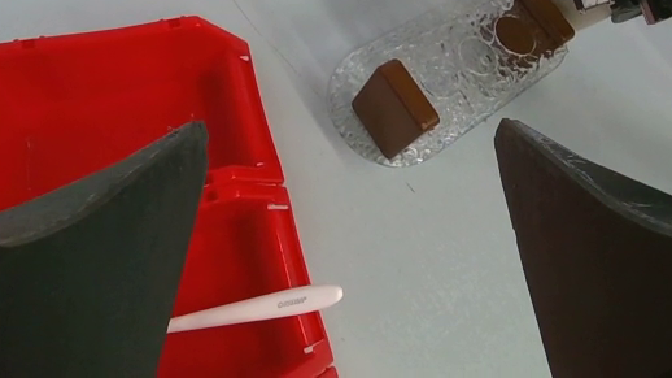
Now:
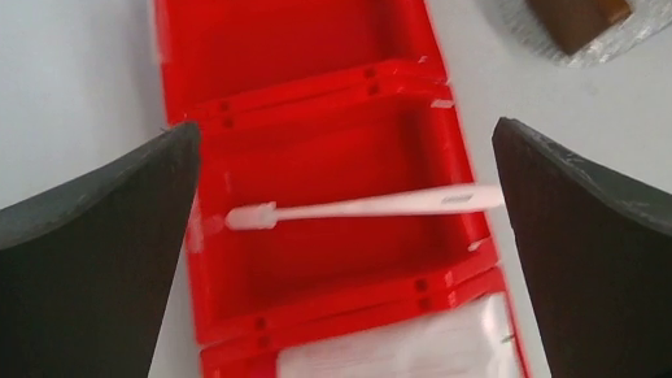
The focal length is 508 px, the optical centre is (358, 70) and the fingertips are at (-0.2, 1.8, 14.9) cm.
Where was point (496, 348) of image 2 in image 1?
out of view
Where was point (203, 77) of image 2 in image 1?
[16, 187]
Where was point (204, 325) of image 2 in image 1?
out of view
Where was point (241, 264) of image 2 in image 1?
out of view
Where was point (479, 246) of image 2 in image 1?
[314, 348]
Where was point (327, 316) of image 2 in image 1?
out of view
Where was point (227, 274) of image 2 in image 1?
out of view
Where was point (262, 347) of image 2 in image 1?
out of view
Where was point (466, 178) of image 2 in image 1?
[300, 280]
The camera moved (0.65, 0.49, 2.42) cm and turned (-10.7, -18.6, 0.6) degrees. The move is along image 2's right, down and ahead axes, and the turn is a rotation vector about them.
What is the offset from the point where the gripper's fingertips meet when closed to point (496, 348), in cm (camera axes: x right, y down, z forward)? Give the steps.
Match in image 1: out of view, so can't triangulate
Depth: about 28.2 cm
Right of the camera: about 7.7 cm
Down from the camera: about 15.6 cm
Offset = (right, down, depth) - fingertips = (7.7, 15.6, 28.2) - (-0.2, 1.8, 14.9) = (7.9, 13.8, 13.3) cm
If I closed now, would that point be between the fingertips? no
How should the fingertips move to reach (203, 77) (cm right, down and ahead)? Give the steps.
Match in image 1: (16, 187)
Lens distortion: small, but there's too little parallax to triangulate reliably
Depth: about 35.2 cm
Right of the camera = (x - centre x) * depth / focal length = (203 - 358) * 35.2 / 508 = -10.7 cm
Down from the camera = (y - centre y) * depth / focal length = (77 - 70) * 35.2 / 508 = 0.5 cm
Offset = (right, down, depth) - fingertips = (-10.7, 0.5, 35.2) - (-0.2, 1.8, 14.9) = (-10.5, -1.3, 20.3) cm
If I closed now, would that point be between the fingertips? no
